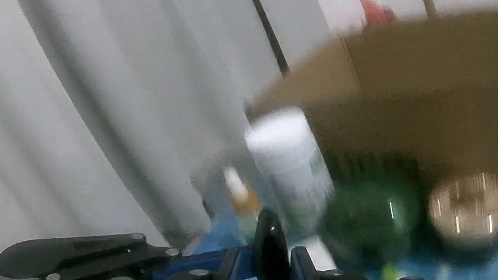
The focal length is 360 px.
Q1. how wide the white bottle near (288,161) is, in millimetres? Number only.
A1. 52

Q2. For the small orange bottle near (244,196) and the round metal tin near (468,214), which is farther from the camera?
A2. small orange bottle

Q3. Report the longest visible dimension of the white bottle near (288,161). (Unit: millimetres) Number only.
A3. 110

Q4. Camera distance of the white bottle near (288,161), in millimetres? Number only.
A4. 276

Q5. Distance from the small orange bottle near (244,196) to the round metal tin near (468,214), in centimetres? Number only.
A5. 16.7

